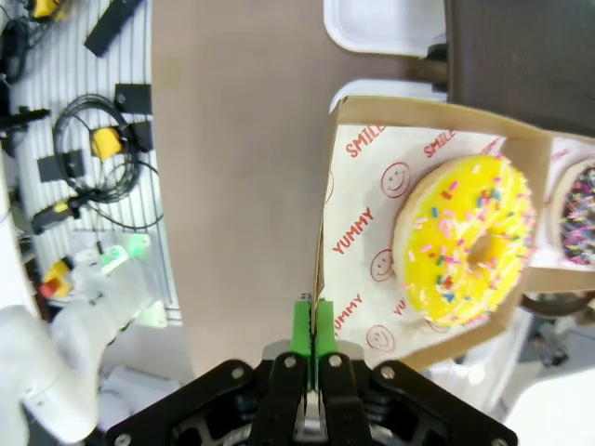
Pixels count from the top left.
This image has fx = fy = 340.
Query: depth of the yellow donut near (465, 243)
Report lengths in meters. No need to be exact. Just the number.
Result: 0.14
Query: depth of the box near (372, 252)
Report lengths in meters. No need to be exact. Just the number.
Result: 0.17
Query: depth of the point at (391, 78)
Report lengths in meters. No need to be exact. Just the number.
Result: 0.39
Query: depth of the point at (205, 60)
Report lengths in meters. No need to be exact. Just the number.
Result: 0.41
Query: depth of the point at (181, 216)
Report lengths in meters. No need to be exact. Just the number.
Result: 0.49
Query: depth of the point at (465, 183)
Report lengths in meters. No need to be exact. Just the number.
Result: 0.13
